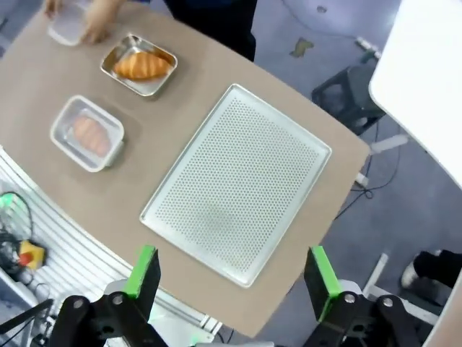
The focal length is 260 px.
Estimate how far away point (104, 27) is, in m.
0.567
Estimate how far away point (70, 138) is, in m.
0.587
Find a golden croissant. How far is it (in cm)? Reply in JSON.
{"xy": [143, 65], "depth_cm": 57.8}
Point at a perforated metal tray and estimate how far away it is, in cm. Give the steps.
Location: (229, 196)
Opposite edges: (192, 255), (284, 115)
Span in the image = sqrt((284 - 192)^2 + (255 - 115)^2) = 168 px
Real span: about 40.9 cm
Depth = focal length * real span / span in the image = 260 * 40.9 / 168 = 63.3 cm
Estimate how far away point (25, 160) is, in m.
0.579
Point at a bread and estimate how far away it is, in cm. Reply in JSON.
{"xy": [90, 134], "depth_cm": 55.8}
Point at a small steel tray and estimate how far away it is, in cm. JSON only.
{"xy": [132, 43], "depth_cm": 60.5}
